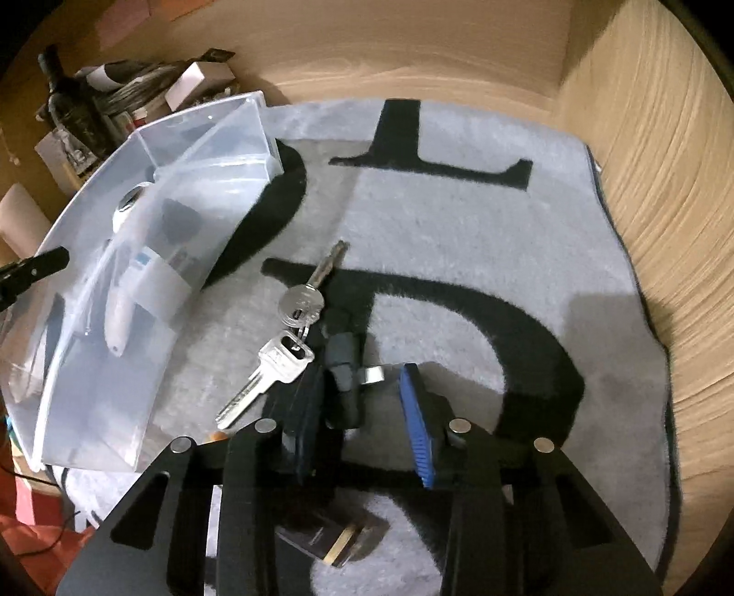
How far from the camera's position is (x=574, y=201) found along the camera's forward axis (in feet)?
0.562

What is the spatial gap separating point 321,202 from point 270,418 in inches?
6.00

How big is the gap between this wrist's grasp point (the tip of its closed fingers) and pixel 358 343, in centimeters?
1.8

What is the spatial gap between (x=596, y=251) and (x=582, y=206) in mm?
48

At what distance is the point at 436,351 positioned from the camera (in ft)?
0.422

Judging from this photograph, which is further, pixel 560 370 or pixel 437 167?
pixel 437 167

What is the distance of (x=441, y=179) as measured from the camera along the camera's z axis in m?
0.192

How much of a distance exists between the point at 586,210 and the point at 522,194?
0.200 feet

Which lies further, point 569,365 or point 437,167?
point 437,167

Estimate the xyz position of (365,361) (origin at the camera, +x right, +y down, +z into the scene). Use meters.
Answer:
(0.003, 0.027, 0.130)

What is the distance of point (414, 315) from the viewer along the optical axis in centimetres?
13.9

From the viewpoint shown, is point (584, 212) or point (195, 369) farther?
point (584, 212)

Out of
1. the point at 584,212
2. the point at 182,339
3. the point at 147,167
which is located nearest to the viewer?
the point at 182,339

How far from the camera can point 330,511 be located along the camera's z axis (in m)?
0.095

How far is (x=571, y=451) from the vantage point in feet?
0.306

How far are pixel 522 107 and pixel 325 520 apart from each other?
43.6 centimetres

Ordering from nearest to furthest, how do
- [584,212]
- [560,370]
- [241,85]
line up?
[560,370], [584,212], [241,85]

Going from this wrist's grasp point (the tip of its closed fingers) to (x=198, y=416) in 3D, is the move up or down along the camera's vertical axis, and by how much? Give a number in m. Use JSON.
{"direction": "down", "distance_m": 0.022}

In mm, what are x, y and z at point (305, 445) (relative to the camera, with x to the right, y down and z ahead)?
(-16, 41, 73)

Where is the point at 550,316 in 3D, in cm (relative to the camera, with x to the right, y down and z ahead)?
(10.5, 0.7, 13.0)

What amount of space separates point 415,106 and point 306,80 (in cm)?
15.8

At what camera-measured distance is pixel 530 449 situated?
0.064m

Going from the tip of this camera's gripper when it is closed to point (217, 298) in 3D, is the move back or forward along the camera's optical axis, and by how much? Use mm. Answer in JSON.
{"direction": "forward", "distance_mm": 26}

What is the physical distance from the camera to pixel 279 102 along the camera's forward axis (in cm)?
31.2

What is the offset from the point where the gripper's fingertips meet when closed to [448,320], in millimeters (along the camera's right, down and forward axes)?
(43, -28, 7)

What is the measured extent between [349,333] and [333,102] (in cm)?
29.0

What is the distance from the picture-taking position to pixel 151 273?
0.118 m
